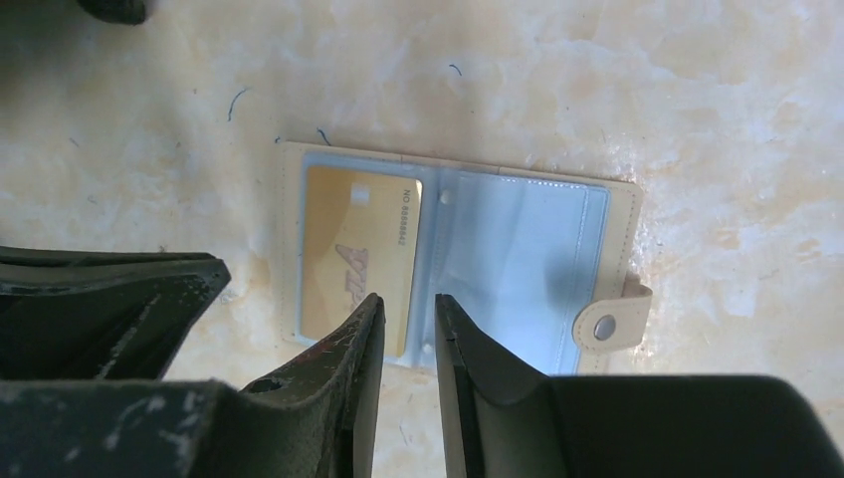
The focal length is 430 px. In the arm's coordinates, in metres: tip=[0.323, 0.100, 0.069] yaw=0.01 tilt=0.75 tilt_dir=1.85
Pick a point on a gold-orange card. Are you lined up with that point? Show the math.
Gold-orange card: pixel (357, 249)
Where the gripper would land if lowered vertically: (439, 270)
Gap right in the image ≈ -0.040 m
Gap up in the image ≈ 0.008 m
Image right, in the arm's axes = (cos(yaw), sin(yaw)) = (cos(0.01), sin(0.01)) = (1.000, 0.010)
Image up, in the arm's axes = (-sin(yaw), cos(yaw)) = (-0.010, 1.000)
Move = gap right × image right + gap up × image up = -0.040 × (1.000, 0.010) + 0.008 × (-0.010, 1.000) = (-0.040, 0.008) m
Target = tip + move = (0.323, 0.100) + (-0.040, 0.008) = (0.283, 0.108) m
Length of the move = √((-0.040)² + 0.008²) = 0.041 m
Lined up (within 0.02 m)? 0.041 ≥ 0.02, so no
